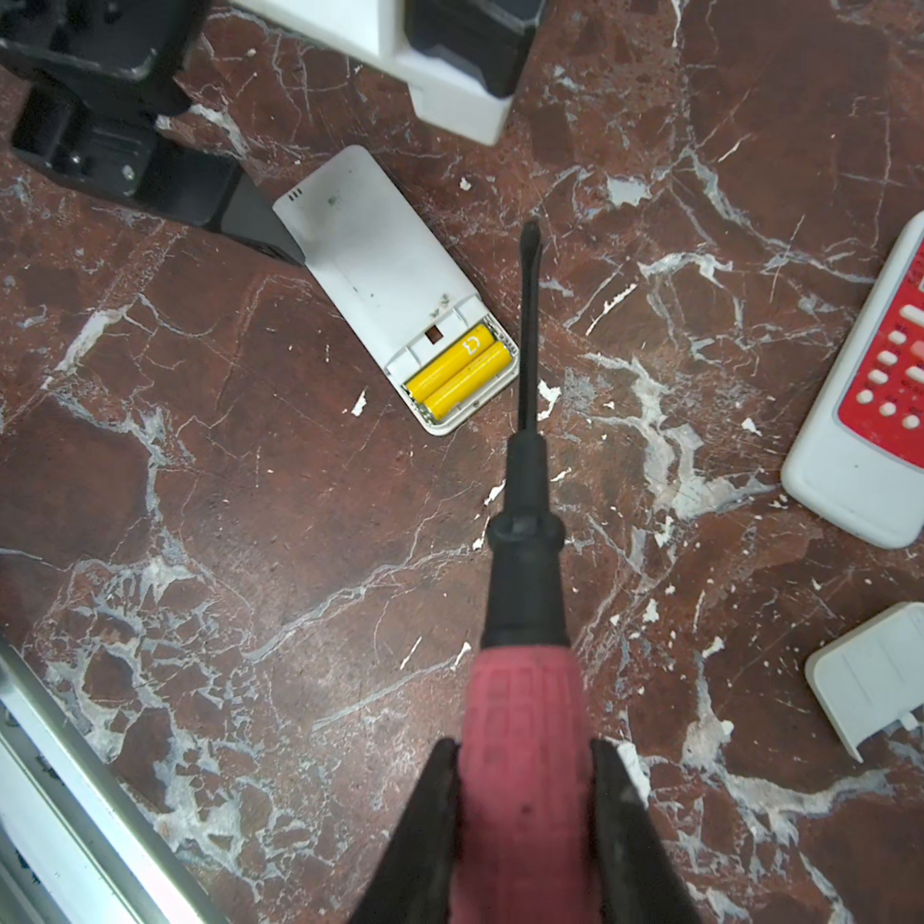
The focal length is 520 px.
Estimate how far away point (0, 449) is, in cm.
24.9
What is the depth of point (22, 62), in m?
0.141
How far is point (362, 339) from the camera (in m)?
0.231
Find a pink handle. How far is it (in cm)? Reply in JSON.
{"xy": [523, 864], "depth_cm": 7.3}
